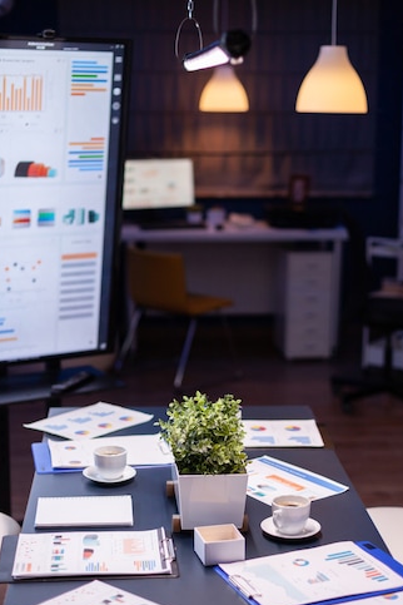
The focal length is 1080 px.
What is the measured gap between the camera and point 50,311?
12.8ft

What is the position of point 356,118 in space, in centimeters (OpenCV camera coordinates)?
(114, -136, 800)

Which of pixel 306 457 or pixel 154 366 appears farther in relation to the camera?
pixel 154 366

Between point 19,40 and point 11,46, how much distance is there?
0.11ft

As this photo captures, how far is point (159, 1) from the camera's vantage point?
25.3 feet

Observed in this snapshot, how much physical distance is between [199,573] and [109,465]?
0.57m

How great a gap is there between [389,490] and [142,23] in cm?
427

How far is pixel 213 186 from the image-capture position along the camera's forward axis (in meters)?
8.06

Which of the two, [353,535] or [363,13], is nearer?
[353,535]

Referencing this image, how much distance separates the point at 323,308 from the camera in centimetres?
718

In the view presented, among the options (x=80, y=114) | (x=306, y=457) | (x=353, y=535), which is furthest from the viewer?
(x=80, y=114)

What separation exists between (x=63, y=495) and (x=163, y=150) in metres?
5.57

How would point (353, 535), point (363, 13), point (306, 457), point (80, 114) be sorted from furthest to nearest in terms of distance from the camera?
point (363, 13) → point (80, 114) → point (306, 457) → point (353, 535)

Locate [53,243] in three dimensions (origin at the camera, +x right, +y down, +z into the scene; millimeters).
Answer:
(-523, -208, 3833)

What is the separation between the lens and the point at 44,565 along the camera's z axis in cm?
224

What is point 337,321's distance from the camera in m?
7.34

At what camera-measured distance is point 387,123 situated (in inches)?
318

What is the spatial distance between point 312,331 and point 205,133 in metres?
1.76

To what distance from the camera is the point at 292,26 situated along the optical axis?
7805mm

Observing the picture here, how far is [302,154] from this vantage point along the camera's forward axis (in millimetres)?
8039

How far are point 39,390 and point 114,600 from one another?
1729 mm

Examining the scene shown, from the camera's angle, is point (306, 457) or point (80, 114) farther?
point (80, 114)

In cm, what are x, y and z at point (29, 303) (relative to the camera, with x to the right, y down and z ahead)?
(-61, 0, 386)
